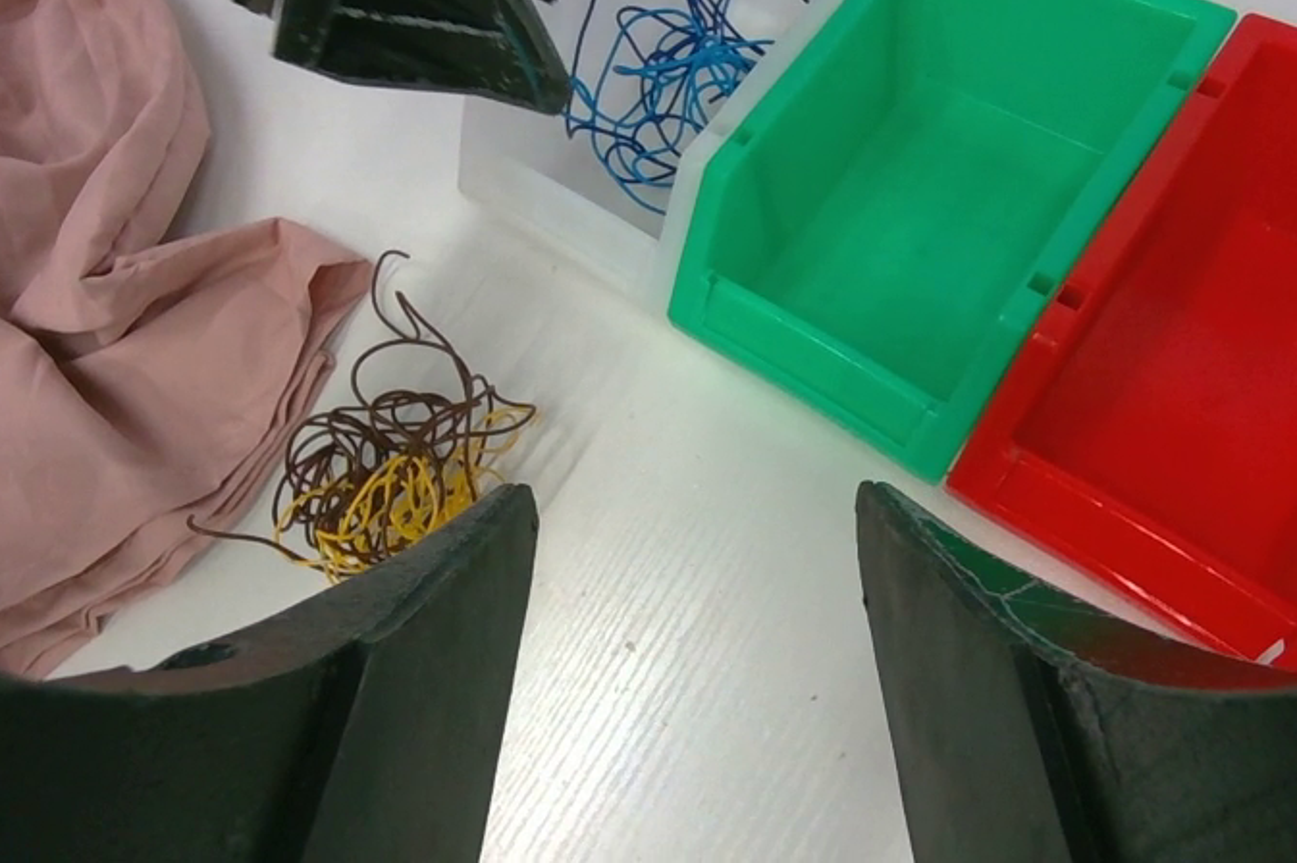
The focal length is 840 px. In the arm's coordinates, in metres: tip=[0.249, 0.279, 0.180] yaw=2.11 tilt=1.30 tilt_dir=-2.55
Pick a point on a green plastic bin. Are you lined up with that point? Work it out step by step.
Green plastic bin: pixel (916, 178)
Spot straight below the gripper: (782, 631)
Error right in the picture ≈ 0.067 m
Error up in the picture ≈ 0.187 m
Picture right, in the arm's axes = (cos(yaw), sin(yaw)) = (cos(2.11), sin(2.11)) = (-0.513, 0.858)
Picture up, in the arm's axes = (-sin(yaw), cos(yaw)) = (-0.858, -0.513)
Move = error right × picture right + error up × picture up = 0.067 × (-0.513, 0.858) + 0.187 × (-0.858, -0.513) = (-0.195, -0.038) m
Goal = tip + move = (0.249, 0.279) + (-0.195, -0.038) = (0.054, 0.241) m
Distance to move = √((-0.195)² + (-0.038)²) = 0.199 m
Lined up (within 0.02 m)? 0.199 ≥ 0.02, so no
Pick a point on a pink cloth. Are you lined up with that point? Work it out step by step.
Pink cloth: pixel (110, 363)
Spot straight below the gripper: (782, 631)
Error right in the picture ≈ -0.303 m
Error up in the picture ≈ 0.127 m
Picture right, in the arm's axes = (cos(yaw), sin(yaw)) = (cos(2.11), sin(2.11)) = (-0.513, 0.858)
Picture up, in the arm's axes = (-sin(yaw), cos(yaw)) = (-0.858, -0.513)
Move = error right × picture right + error up × picture up = -0.303 × (-0.513, 0.858) + 0.127 × (-0.858, -0.513) = (0.046, -0.325) m
Goal = tip + move = (0.249, 0.279) + (0.046, -0.325) = (0.295, -0.046) m
Distance to move = √(0.046² + (-0.325)²) = 0.328 m
Lined up (within 0.02 m)? 0.328 ≥ 0.02, so no
